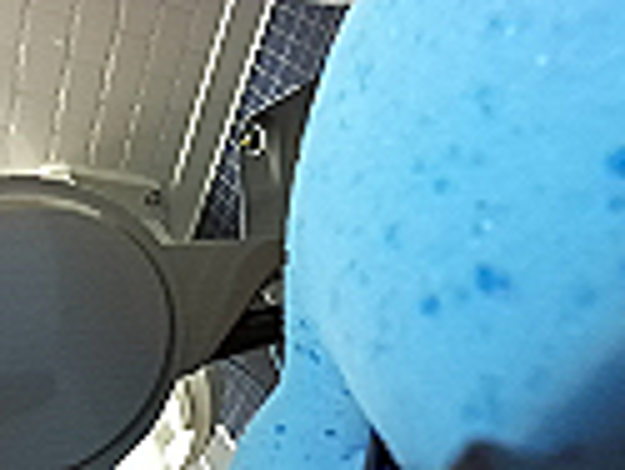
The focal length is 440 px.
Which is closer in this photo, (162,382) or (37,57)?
(162,382)

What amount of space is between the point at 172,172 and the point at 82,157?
20.8 cm

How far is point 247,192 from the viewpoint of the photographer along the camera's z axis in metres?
0.77

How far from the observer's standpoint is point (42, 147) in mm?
952

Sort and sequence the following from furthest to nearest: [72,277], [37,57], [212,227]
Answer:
[212,227], [37,57], [72,277]

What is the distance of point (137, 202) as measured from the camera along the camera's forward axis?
107.5 cm

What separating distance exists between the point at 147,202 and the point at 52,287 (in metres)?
0.97

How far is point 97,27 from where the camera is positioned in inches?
35.22

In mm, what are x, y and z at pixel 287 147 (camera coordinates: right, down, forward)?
(-39, -140, 707)

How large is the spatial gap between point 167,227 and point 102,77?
1.312ft

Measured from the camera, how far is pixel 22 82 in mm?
876

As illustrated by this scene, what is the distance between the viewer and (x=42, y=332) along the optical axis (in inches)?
7.32

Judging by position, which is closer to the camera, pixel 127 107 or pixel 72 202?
pixel 72 202

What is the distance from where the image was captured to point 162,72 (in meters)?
1.01

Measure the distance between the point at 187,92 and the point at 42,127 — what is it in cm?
31.0

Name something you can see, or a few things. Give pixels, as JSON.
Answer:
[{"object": "bright blue sponge", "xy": [537, 227]}]

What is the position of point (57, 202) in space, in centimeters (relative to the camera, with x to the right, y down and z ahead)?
(-10.8, -1.4, 19.3)

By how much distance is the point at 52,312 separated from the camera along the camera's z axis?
0.19m
